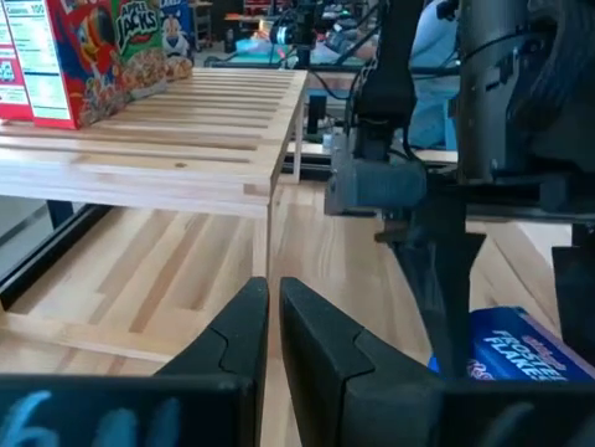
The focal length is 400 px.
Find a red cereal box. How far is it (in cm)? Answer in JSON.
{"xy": [62, 29], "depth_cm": 28.5}
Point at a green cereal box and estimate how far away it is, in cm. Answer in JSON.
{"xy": [140, 85], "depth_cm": 40.1}
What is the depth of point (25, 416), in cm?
3.5
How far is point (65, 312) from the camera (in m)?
0.380
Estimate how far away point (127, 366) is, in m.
0.323
